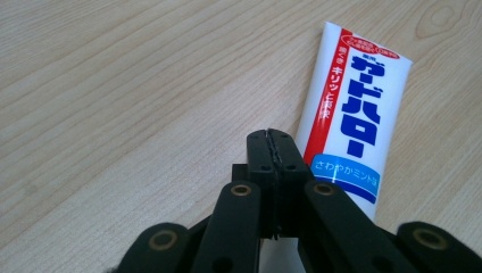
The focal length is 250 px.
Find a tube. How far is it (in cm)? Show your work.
Pixel: (352, 120)
Edges: (305, 110), (393, 131)
Span in the image = √((393 − 305)² + (131 − 110)²) = 90 px
Real span ≈ 4.6 cm
Distance = focal length × real span ÷ span in the image = 250 × 4.6 ÷ 90 = 12.8 cm
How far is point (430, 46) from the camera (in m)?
0.17
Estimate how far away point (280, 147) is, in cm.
9.1
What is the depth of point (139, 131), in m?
0.13
